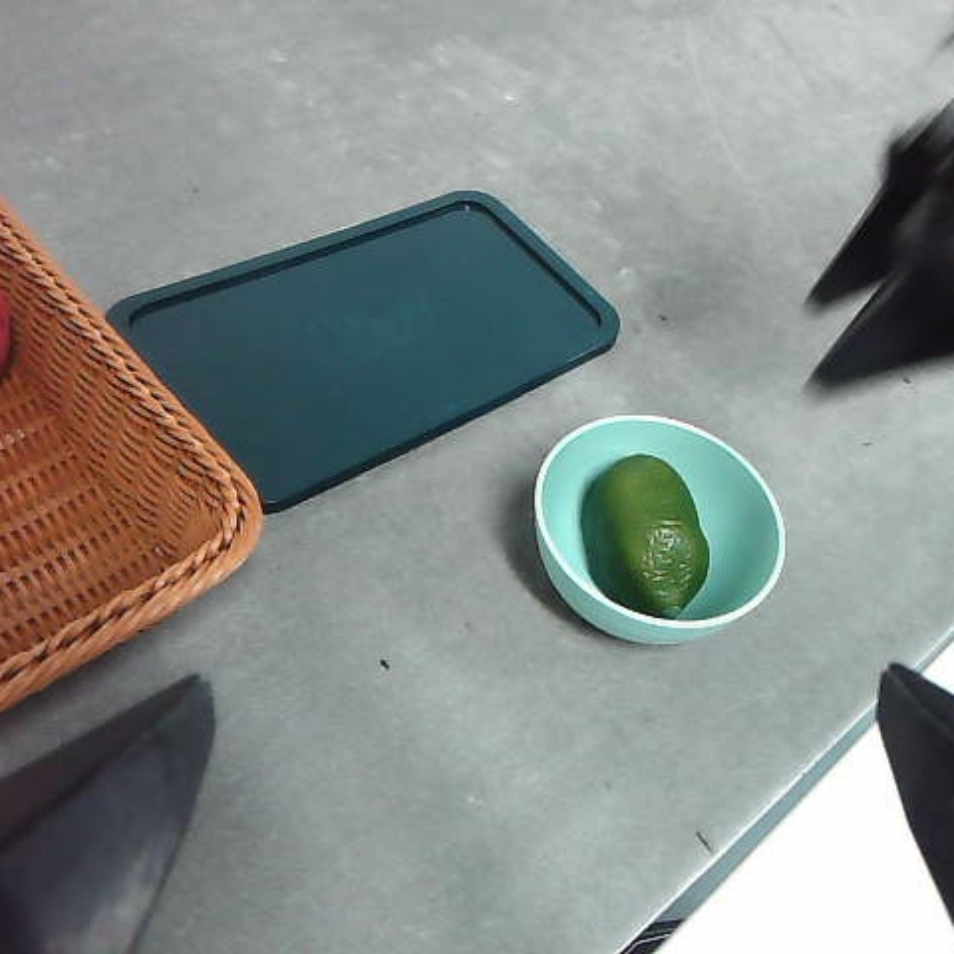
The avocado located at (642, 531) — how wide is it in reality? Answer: about 6.0cm
